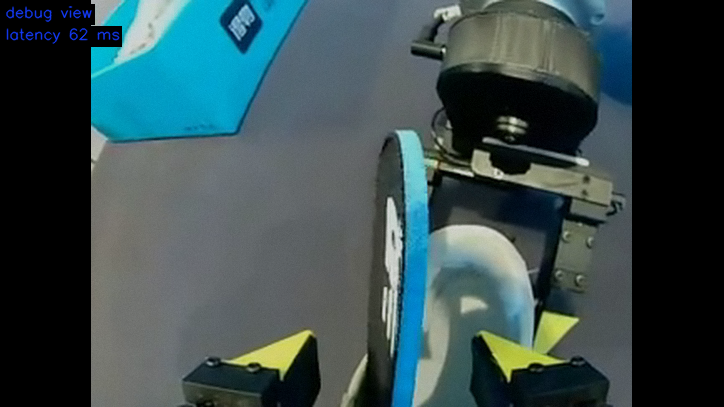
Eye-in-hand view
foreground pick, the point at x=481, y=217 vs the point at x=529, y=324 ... point at x=529, y=324
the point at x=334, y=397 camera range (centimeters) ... 22
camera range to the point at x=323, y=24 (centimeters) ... 40
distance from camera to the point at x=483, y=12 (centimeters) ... 11
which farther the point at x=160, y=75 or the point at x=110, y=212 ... point at x=110, y=212
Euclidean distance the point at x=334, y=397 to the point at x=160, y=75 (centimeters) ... 31
